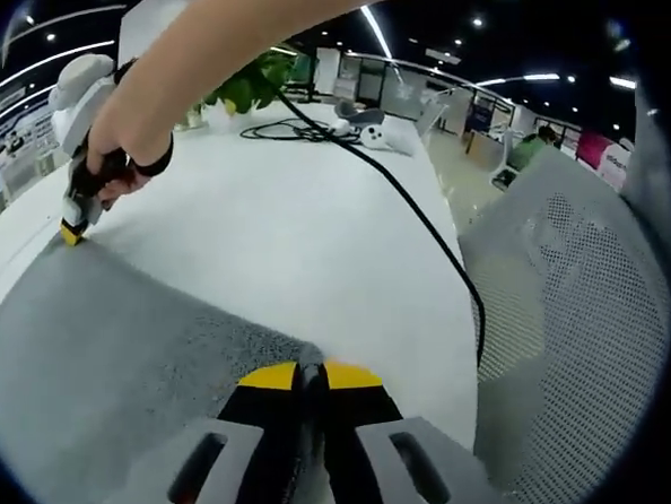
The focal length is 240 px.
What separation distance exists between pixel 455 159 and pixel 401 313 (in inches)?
185.51

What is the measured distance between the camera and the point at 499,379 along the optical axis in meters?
0.122

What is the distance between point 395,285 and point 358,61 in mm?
6417

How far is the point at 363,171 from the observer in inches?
14.97

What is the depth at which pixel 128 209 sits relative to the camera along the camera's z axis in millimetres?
212

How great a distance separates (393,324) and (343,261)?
68mm

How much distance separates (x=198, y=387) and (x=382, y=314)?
0.126 metres

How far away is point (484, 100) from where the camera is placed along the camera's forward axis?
417.2 cm

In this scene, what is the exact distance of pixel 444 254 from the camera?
0.230 m

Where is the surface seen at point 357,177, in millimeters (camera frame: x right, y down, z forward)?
(34, -113, 354)

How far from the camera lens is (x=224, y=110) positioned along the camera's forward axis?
0.513 meters

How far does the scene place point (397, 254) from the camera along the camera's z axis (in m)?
0.217

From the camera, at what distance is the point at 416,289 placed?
0.606ft

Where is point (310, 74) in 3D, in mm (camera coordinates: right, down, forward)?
(-173, -1377, 1469)

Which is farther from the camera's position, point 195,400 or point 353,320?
point 353,320

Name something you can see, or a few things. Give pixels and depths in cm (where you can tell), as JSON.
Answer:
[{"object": "green plant", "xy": [247, 84], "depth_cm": 45.5}, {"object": "black cable", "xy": [418, 211]}, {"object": "grey towel", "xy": [113, 342]}, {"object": "white table", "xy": [305, 227], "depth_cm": 22.9}]

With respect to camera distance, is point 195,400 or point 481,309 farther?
point 481,309

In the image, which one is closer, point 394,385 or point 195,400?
point 195,400
